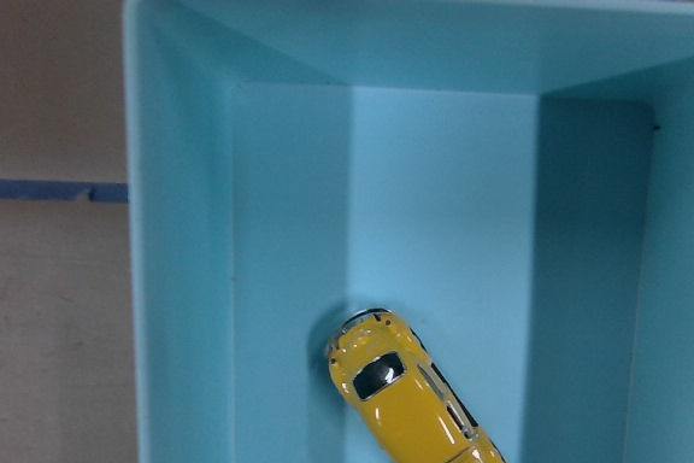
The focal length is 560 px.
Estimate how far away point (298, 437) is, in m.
0.307
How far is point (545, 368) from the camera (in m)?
0.307
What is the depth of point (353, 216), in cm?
29.3
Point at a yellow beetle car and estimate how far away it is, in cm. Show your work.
Location: (383, 373)
Endpoints: (379, 442), (452, 390)
Apparent size = sqrt((452 - 379)**2 + (442 - 390)**2) = 90 px
Physical size ~ 4.4 cm
Depth = focal length * physical size / apparent size = 560 * 4.4 / 90 = 27.4 cm
